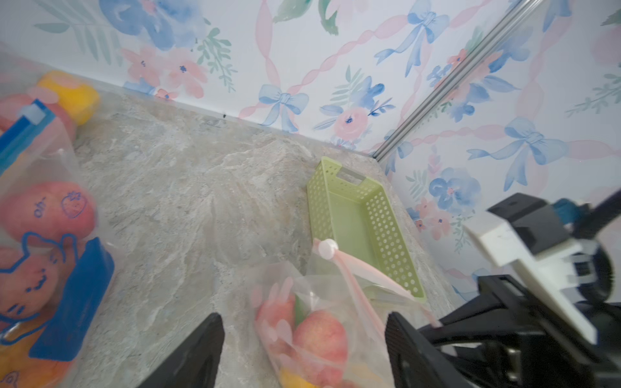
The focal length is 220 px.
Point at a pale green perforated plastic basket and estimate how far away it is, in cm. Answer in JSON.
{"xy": [352, 214], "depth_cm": 58.3}
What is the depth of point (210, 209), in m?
0.370
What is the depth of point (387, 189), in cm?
78.7
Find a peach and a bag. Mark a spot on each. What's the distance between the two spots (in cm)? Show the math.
Peach: at (52, 209), depth ≈ 17.4 cm
Bag: at (59, 255), depth ≈ 17.5 cm
Difference across the image ≈ 3.5 cm
Depth difference = 17.5 - 17.4 = 0.1 cm
Straight-line distance = √(difference across the image² + depth difference²) = √(3.5² + 0.1²) = 3.5 cm
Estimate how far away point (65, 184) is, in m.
0.191
